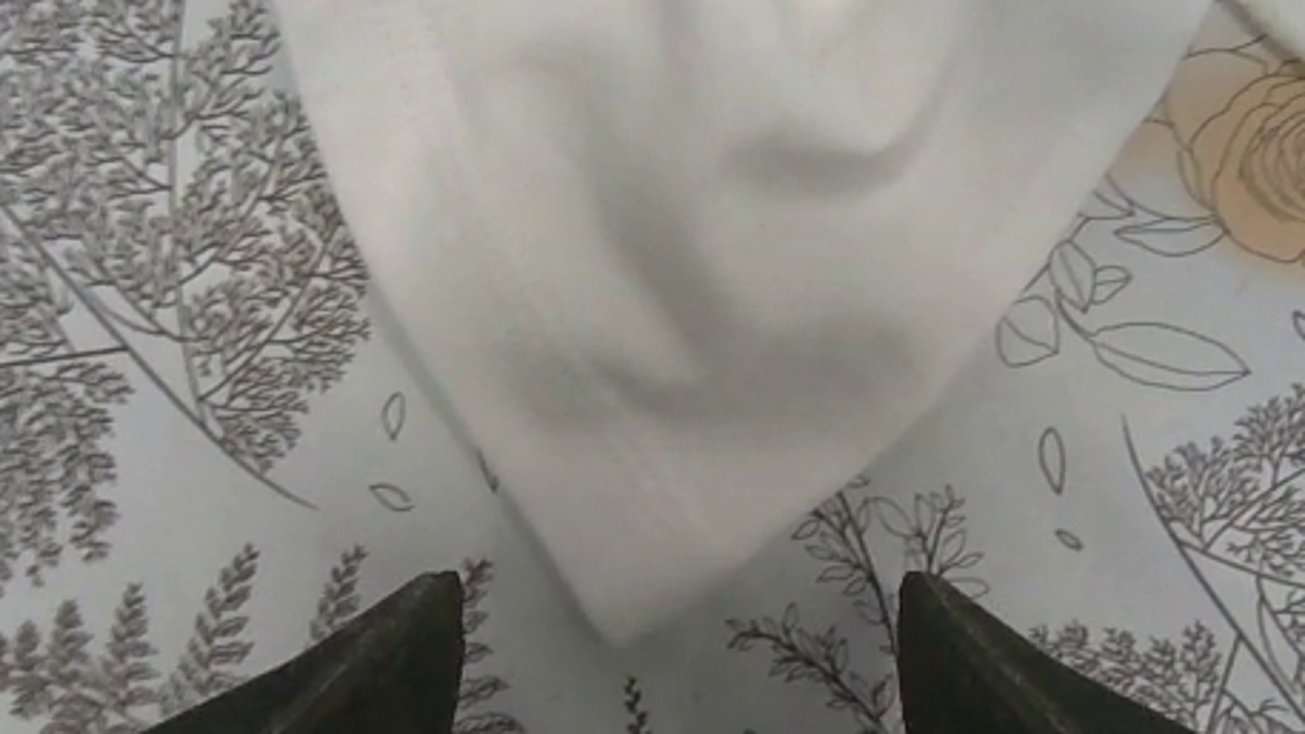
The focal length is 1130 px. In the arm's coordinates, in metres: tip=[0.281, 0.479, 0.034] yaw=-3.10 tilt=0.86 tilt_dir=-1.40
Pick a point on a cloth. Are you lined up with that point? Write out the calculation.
Cloth: pixel (721, 81)
Spot straight below the gripper: (691, 588)
Gap right in the image ~ 0.008 m
Gap up in the image ~ 0.064 m
Image right, in the arm's axes = (cos(yaw), sin(yaw)) = (cos(-3.10), sin(-3.10)) = (-0.999, -0.042)
Image up, in the arm's axes = (-sin(yaw), cos(yaw)) = (0.042, -0.999)
Move = gap right * image right + gap up * image up = 0.008 * (-0.999, -0.042) + 0.064 * (0.042, -0.999) = (-0.005, -0.064) m
New position = tip + move = (0.281, 0.479) + (-0.005, -0.064) = (0.276, 0.415) m
Length of the move = sqrt((-0.005)**2 + (-0.064)**2) = 0.064 m
Lined up (within 0.02 m)? 0.064 >= 0.02, so no
